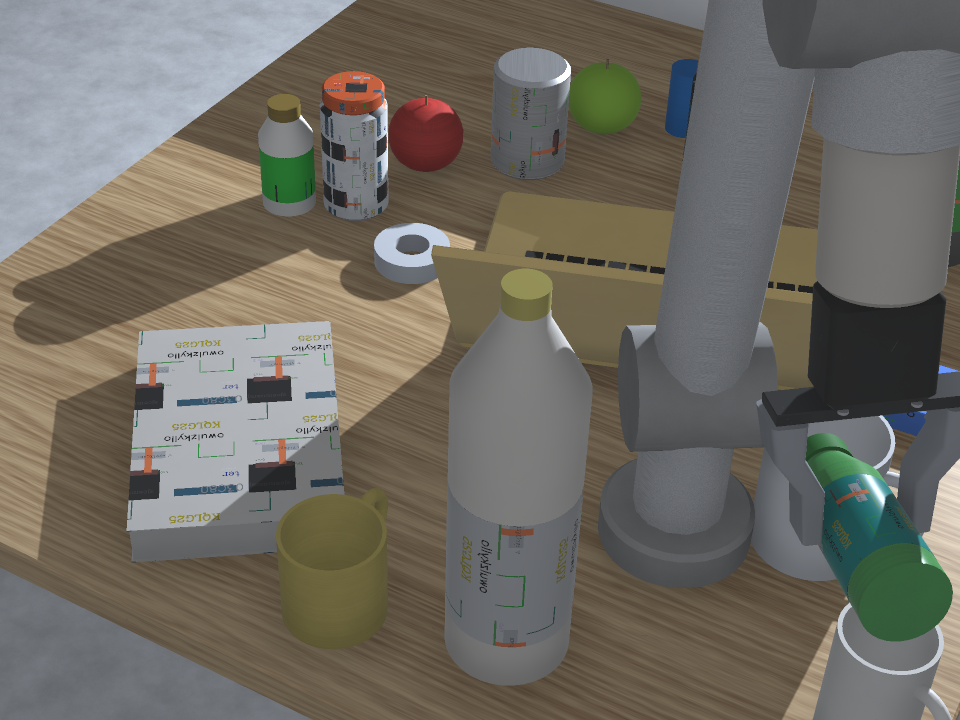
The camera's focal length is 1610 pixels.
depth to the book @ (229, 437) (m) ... 1.24
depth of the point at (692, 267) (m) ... 1.01
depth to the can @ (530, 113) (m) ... 1.53
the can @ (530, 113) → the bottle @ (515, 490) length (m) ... 0.63
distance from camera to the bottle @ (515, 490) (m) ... 0.98
